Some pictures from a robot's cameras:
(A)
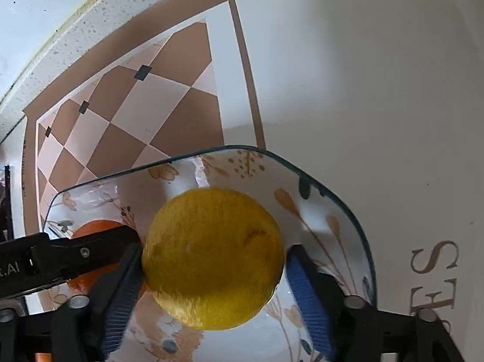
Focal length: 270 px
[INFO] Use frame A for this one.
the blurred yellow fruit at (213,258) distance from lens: 90 millimeters
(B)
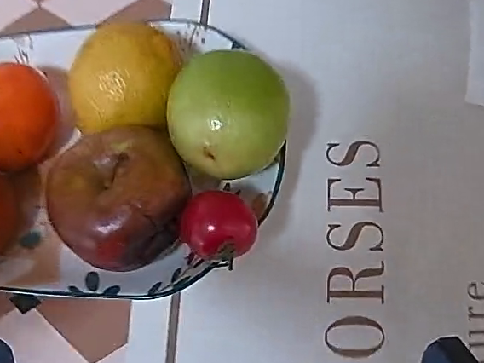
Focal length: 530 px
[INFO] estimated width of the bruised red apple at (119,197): 64 millimeters
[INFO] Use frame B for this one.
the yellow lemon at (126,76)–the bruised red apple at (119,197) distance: 62 millimeters
